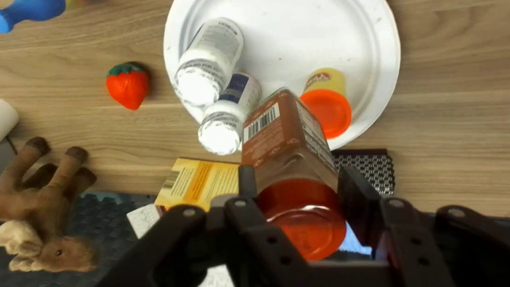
The width across the white bottle @ (209, 58) works out to 1.7 inches.
Of the two, the red-capped spice bottle @ (285, 151) and the small orange-red plushie, the one nearest the camera is the red-capped spice bottle.
Measured from the camera, the white bottle @ (209, 58) is 10.7 inches away.
The white bottle @ (209, 58) lies at a distance from the small orange-red plushie @ (127, 79) of about 4.9 inches.
